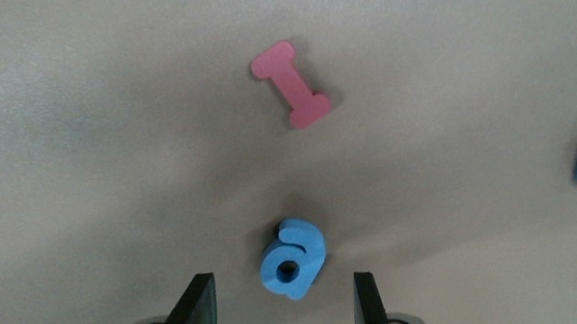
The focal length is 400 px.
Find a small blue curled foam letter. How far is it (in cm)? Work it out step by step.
Location: (293, 261)
Opposite edges: (274, 292), (312, 225)
Apparent size = √((312 - 274)² + (292 - 225)²) = 77 px
Real size ≈ 3.4 cm
Depth = focal length × real size / apparent size = 400 × 3.4 / 77 = 17.7 cm
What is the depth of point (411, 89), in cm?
15.4
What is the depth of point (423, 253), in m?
0.176
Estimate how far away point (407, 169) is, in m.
0.164
